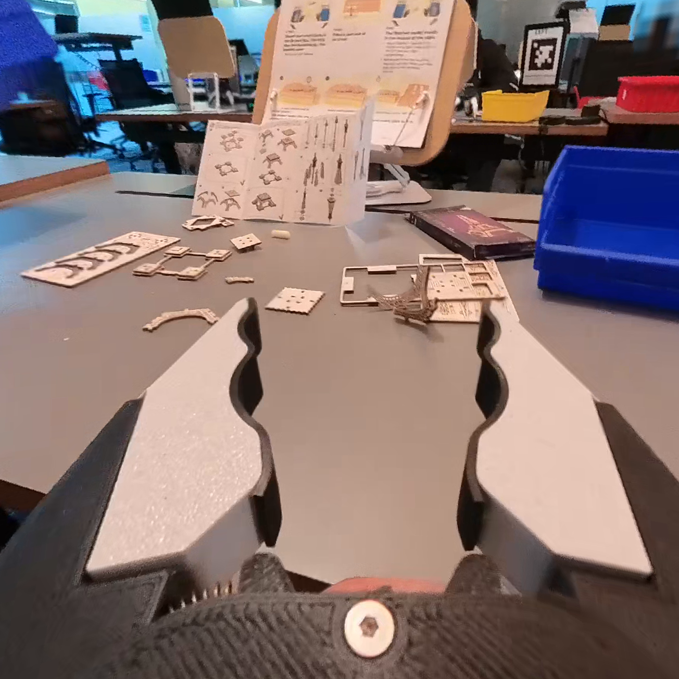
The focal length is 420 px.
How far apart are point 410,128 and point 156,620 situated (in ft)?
2.147

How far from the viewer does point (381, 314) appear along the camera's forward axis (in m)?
0.404

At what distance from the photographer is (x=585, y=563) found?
0.191ft

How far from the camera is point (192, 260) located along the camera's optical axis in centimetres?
54.5

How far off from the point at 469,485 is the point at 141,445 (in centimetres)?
6.0

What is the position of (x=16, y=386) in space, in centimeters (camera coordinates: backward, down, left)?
(-34.2, 3.5, 24.5)

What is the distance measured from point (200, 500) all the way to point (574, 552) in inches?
2.29

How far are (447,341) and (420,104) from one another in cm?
41.5

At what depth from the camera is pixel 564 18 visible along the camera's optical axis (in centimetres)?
331.9

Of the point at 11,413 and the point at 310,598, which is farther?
the point at 11,413

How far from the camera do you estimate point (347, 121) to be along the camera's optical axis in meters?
0.620

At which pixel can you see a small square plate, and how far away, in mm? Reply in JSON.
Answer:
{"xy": [294, 300], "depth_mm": 430}

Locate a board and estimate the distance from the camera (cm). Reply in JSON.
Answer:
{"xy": [459, 68], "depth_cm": 57.0}

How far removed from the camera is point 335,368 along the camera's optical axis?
0.334 meters

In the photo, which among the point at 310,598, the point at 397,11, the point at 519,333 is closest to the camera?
the point at 310,598

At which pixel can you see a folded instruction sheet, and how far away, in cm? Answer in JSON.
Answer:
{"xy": [280, 172], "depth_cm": 66.5}

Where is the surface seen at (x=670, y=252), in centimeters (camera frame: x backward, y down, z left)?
(-48.6, -10.7, -41.1)

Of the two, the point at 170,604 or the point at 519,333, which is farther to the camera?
the point at 519,333

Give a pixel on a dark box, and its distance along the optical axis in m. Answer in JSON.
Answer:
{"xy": [473, 231], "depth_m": 0.537}

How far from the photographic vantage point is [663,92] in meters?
1.406

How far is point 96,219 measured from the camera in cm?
71.4
